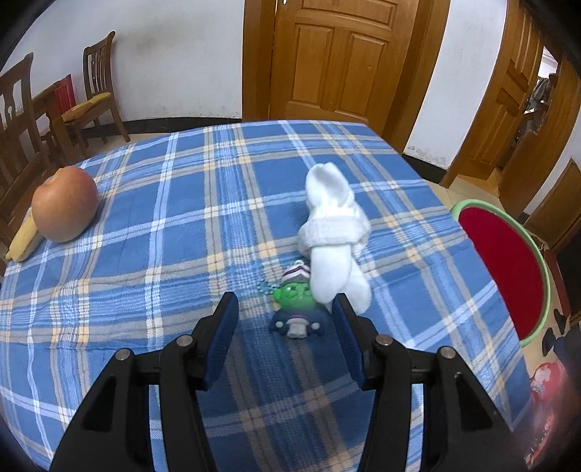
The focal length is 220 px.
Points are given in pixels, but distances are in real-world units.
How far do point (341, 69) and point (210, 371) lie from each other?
147.0cm

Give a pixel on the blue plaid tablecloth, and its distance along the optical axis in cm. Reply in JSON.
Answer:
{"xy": [181, 225], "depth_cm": 16.3}

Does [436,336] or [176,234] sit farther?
[176,234]

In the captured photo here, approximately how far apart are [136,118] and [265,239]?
1.81 metres

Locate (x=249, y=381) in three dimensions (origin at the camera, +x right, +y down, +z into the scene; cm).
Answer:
(-2.1, 7.8, 10.4)

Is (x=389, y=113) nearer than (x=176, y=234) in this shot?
No

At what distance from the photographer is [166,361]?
0.202 ft

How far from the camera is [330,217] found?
0.13 meters

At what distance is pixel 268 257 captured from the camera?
15.4 centimetres

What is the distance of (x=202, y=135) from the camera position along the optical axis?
0.25 m

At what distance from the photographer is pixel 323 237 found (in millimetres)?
124

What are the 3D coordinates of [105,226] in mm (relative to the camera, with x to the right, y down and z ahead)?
(-167, -13, 154)

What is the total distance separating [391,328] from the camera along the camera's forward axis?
128 mm

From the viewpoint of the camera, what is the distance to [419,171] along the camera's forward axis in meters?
1.20

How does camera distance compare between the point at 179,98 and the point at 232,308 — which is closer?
the point at 232,308

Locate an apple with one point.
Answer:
(65,203)

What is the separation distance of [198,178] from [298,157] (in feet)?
0.36

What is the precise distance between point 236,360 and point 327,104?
1488 millimetres

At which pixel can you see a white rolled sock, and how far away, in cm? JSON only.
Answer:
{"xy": [332, 232], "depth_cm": 12.4}

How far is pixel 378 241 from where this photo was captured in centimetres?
17.0
